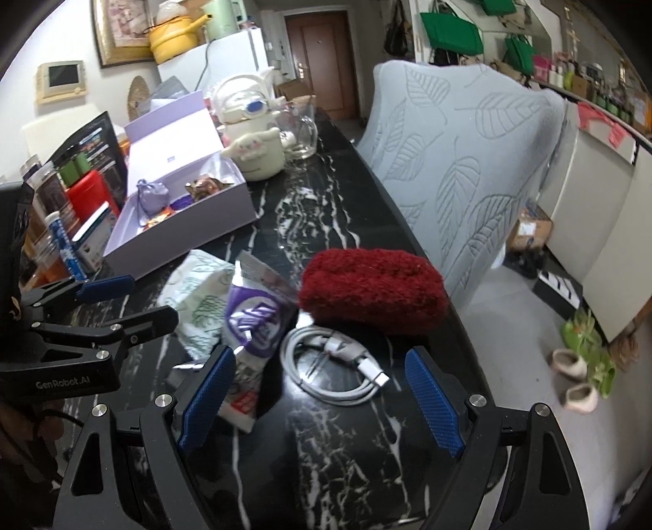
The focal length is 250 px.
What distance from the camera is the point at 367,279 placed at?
157 millimetres

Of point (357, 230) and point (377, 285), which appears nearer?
point (377, 285)

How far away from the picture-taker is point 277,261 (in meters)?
0.262

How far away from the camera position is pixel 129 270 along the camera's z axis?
26.9cm

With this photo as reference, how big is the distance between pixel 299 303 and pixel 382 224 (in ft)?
0.517

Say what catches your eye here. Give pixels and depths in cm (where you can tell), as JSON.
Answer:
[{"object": "purple-and-white wrapper", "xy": [253, 318], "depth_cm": 16.6}, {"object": "glass jug", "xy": [302, 131]}, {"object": "coiled white cable", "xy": [334, 363]}]

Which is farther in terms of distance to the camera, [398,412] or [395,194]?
[395,194]

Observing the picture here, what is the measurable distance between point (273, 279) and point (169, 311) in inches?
3.42

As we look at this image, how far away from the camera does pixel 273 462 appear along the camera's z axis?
0.132m

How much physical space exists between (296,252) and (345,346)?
132 mm

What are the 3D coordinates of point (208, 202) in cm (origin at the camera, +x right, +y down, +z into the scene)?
(-13.9, -9.3, 27.7)

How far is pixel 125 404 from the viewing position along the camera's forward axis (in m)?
0.163

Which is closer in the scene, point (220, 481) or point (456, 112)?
point (220, 481)

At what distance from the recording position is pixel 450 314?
0.193 metres

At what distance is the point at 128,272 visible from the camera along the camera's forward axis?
10.63 inches

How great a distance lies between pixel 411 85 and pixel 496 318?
3.326 ft

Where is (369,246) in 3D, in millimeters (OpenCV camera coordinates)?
(51, -34, 259)

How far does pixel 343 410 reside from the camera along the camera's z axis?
0.154 metres
